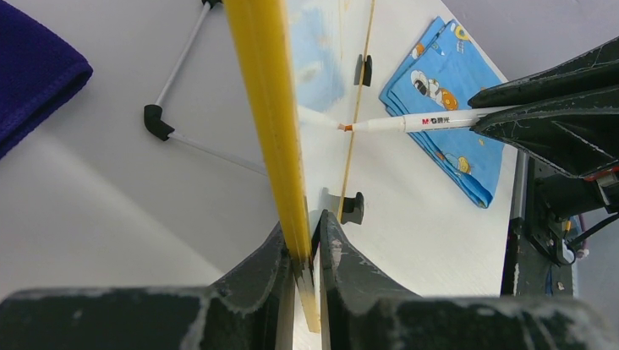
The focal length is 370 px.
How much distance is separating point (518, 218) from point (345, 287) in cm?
46.7

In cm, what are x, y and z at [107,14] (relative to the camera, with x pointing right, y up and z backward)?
(-14.1, 11.2, -25.4)

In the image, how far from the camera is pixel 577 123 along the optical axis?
194 millimetres

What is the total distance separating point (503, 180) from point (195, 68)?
0.419 metres

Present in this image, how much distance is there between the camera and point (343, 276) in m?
0.085

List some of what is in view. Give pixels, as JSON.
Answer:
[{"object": "wire stand", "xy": [167, 129]}]

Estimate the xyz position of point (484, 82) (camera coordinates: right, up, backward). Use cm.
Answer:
(26.8, 14.2, -55.7)

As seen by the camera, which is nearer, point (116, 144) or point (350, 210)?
point (116, 144)

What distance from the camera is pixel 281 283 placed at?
0.287ft

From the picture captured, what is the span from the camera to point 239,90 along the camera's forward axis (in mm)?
294

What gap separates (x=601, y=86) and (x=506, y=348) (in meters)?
0.214

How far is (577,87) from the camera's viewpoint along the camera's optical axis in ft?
0.622

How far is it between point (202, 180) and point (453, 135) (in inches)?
12.63

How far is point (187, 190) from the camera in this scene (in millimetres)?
237

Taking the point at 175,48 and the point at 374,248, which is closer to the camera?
the point at 175,48

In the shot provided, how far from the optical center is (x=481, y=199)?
1.387 feet

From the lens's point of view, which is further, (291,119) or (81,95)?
(81,95)

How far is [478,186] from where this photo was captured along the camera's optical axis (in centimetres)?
42.8
